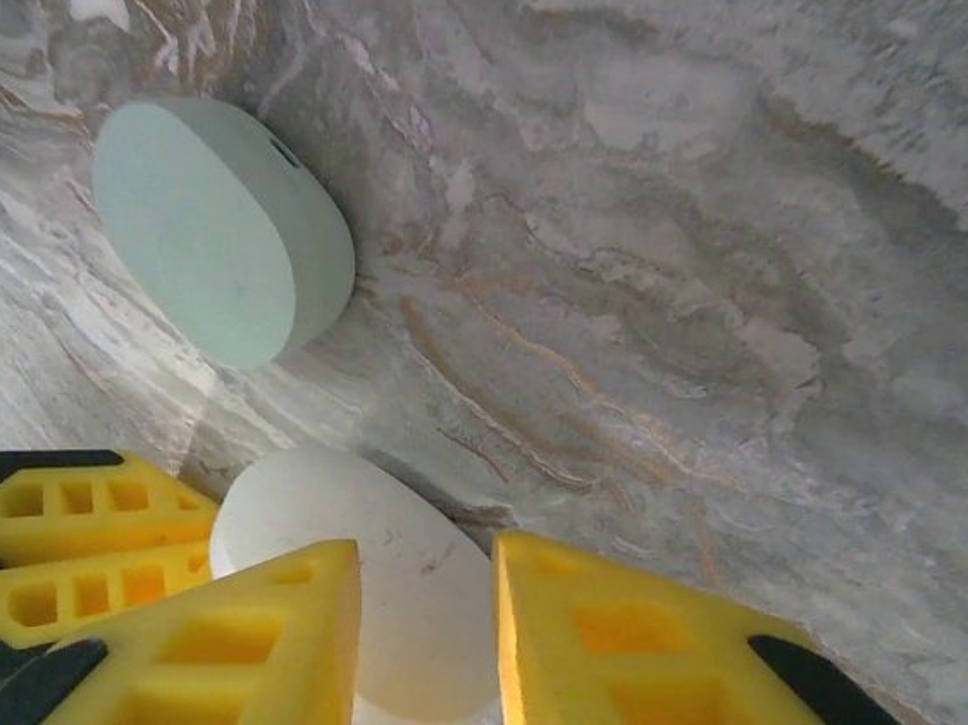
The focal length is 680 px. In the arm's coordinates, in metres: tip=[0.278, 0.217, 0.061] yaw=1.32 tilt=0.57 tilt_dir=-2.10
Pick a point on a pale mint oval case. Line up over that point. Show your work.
Pale mint oval case: at (219, 228)
Where the gripper would land: (548, 433)
Gap right in the image ≈ -0.055 m
Gap up in the image ≈ 0.041 m
Image right, in the arm's axes = (cos(yaw), sin(yaw)) = (cos(1.32), sin(1.32)) = (0.248, 0.969)
Image up, in the arm's axes = (-sin(yaw), cos(yaw)) = (-0.969, 0.248)
Move = gap right × image right + gap up × image up = -0.055 × (0.248, 0.969) + 0.041 × (-0.969, 0.248) = (-0.053, -0.043) m
Target = tip + move = (0.278, 0.217) + (-0.053, -0.043) = (0.225, 0.174) m
Length of the move = √((-0.053)² + (-0.043)²) = 0.068 m
Lined up before the move (within 0.02 m)? 0.068 ≥ 0.02, so no
